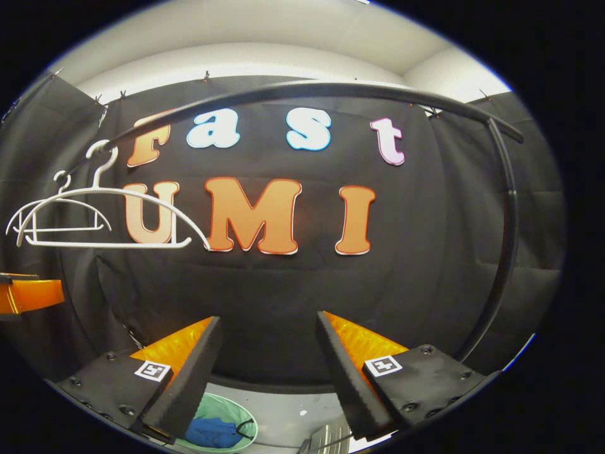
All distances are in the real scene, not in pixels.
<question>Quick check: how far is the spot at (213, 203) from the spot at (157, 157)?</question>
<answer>36.9cm.</answer>
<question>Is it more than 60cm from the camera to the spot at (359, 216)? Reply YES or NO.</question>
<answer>YES.</answer>
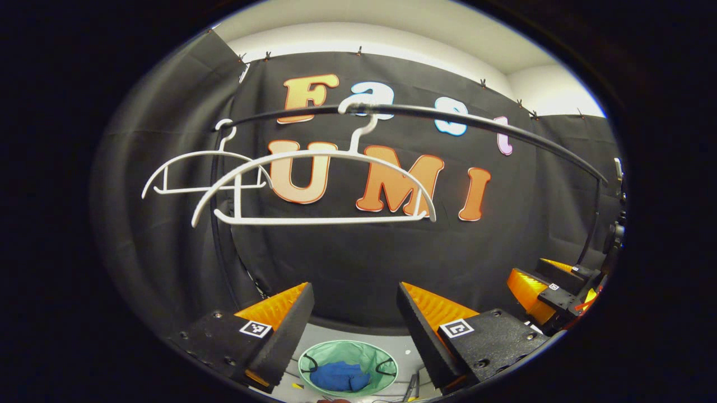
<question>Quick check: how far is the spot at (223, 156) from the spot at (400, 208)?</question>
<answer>86.7cm.</answer>
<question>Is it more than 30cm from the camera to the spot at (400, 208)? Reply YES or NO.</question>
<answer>YES.</answer>
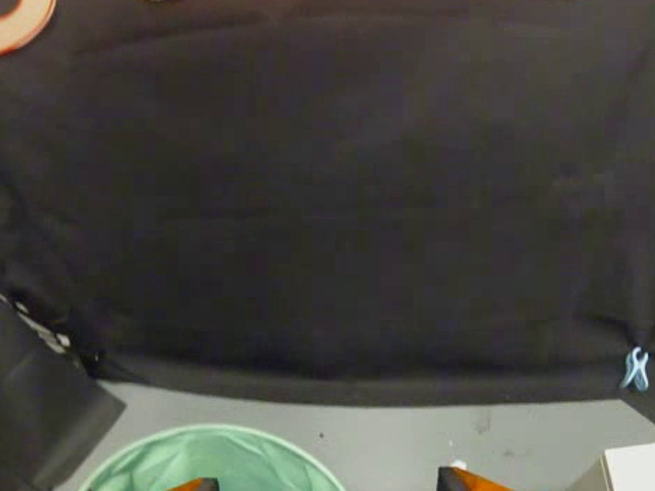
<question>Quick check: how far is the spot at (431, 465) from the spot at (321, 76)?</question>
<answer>105.0cm.</answer>
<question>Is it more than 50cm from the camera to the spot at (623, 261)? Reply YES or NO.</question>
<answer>YES.</answer>
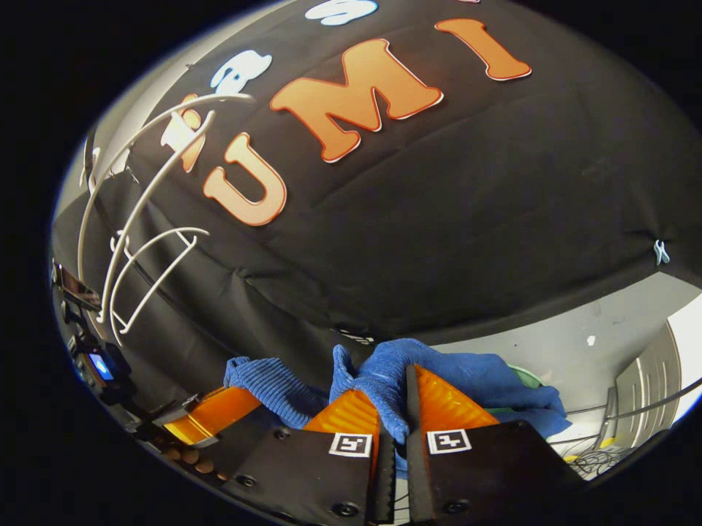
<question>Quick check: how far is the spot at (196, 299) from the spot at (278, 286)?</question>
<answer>40.8cm.</answer>
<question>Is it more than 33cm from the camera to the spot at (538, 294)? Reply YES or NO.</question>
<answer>YES.</answer>
